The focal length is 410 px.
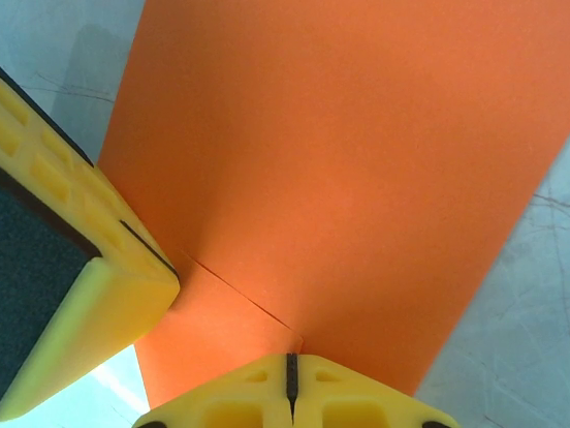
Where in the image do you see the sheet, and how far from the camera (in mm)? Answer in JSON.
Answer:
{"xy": [354, 151], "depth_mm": 85}

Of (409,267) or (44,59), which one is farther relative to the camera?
(44,59)

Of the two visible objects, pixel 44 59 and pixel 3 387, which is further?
pixel 44 59

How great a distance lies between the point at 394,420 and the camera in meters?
0.063

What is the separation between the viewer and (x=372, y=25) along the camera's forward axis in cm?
8.1

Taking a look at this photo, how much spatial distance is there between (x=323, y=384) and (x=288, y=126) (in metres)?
0.053

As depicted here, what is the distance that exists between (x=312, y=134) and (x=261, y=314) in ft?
0.141

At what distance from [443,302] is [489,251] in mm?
13

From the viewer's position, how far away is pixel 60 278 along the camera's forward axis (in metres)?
0.060

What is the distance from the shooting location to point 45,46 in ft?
0.361

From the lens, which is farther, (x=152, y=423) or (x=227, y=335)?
(x=227, y=335)

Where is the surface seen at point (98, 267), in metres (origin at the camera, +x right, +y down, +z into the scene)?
(-0.029, 0.008, 0.063)

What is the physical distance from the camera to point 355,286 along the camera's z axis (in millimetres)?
87

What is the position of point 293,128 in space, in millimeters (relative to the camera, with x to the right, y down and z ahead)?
(2, -18, 89)

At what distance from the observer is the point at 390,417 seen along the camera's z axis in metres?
0.064

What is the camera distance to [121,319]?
79 millimetres

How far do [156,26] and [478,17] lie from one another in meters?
0.071

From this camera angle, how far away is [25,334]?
0.062 meters
